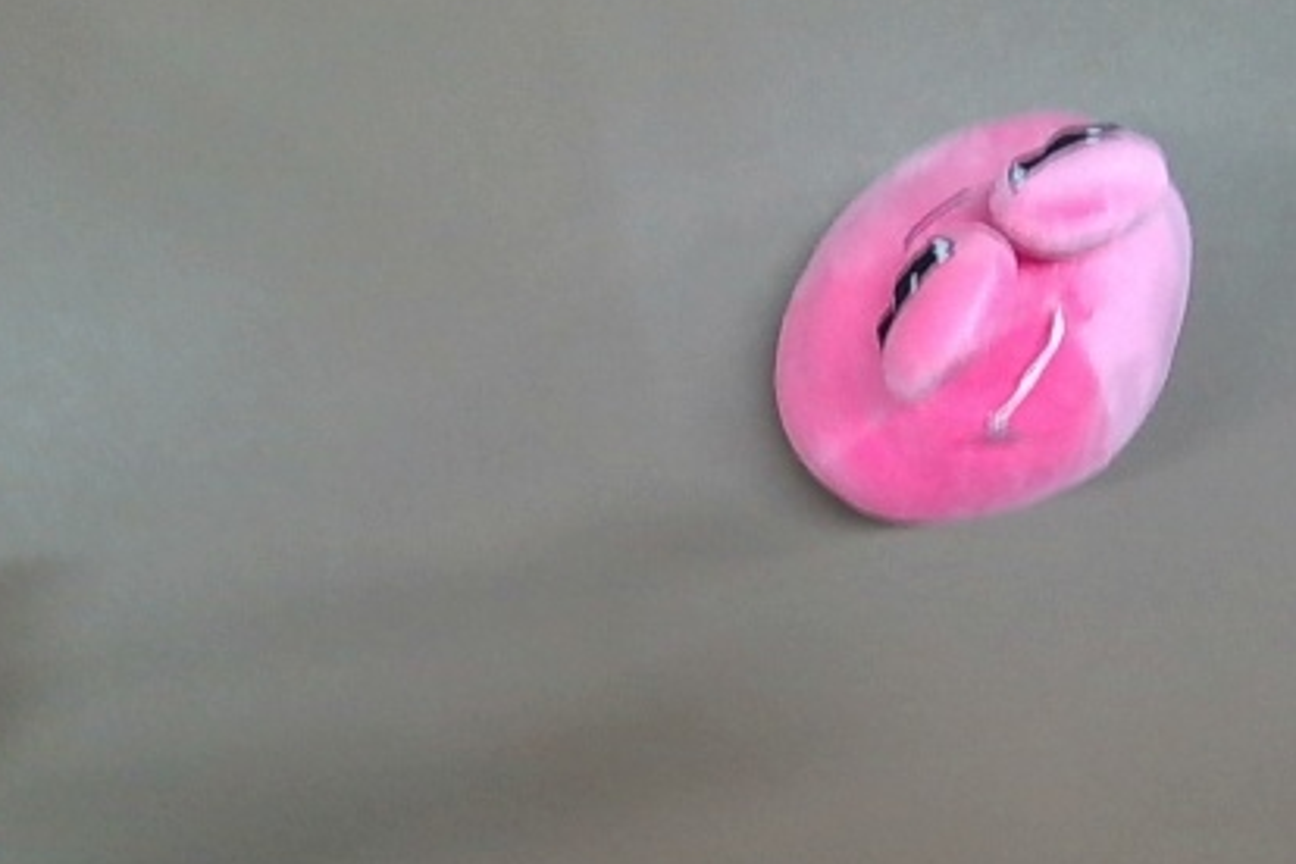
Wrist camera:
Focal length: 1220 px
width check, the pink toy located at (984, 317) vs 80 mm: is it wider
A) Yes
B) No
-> A
